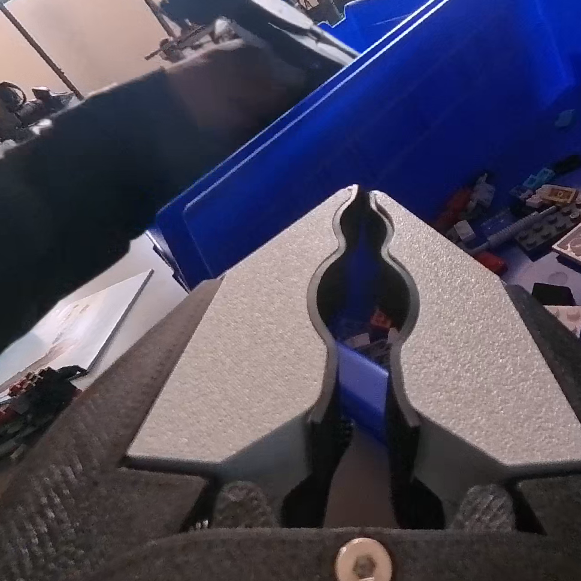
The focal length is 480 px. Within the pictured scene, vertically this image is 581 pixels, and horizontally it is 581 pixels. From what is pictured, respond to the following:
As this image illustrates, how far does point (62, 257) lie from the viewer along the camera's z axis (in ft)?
1.11

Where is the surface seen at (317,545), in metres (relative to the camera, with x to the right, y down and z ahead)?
(0.004, 0.027, 0.056)

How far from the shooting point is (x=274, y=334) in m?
0.09

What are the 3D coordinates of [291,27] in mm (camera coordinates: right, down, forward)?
(2, -167, 291)

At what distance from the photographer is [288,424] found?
2.85 inches

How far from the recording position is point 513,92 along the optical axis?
0.29m

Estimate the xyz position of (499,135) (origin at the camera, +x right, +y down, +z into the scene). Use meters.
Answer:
(0.137, -0.102, 0.290)

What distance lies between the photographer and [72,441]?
75mm

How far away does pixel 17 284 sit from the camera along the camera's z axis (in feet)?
1.09

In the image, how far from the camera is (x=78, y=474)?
0.231 feet

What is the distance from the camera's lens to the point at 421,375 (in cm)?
7.7

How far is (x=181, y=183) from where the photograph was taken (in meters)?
0.34
